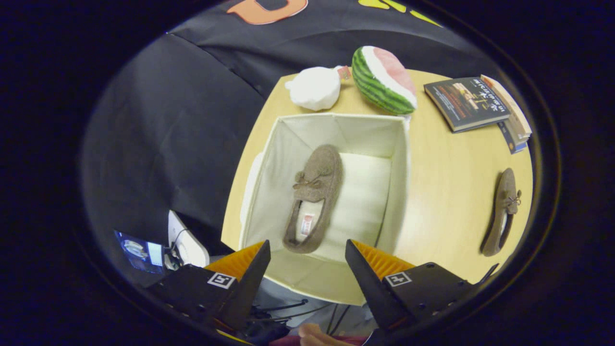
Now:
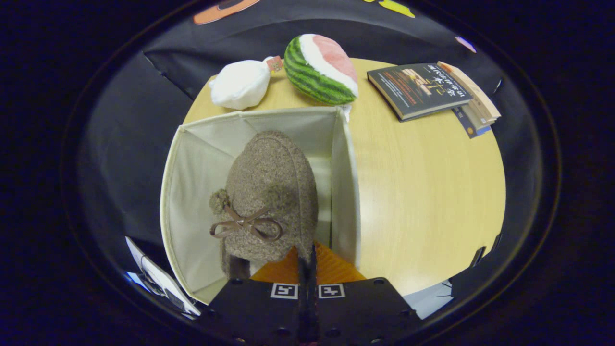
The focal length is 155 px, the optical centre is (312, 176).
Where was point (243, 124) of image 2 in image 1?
[332, 123]
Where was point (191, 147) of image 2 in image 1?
[284, 135]
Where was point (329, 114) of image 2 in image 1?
[394, 122]
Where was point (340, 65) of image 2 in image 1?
[401, 80]
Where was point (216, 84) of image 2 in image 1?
[292, 86]
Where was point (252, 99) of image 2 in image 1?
[327, 103]
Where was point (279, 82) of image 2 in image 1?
[348, 89]
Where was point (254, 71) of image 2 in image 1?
[330, 79]
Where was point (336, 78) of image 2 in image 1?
[399, 91]
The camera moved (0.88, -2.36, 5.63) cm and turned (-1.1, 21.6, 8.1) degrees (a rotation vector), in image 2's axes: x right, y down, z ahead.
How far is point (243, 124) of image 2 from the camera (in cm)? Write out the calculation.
Same point in image 1: (332, 123)
Lens distortion: too large to triangulate
Estimated depth ~ 14.5 cm
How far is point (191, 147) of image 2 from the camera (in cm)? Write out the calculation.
Same point in image 1: (284, 135)
Lens distortion: too large to triangulate
Estimated depth ~ 15.6 cm
